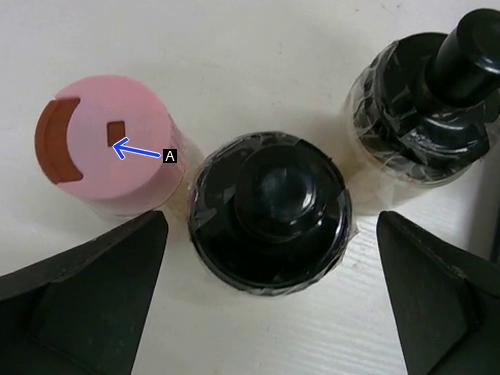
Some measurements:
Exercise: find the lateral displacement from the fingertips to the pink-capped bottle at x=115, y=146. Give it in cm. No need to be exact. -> 5 centimetres to the left
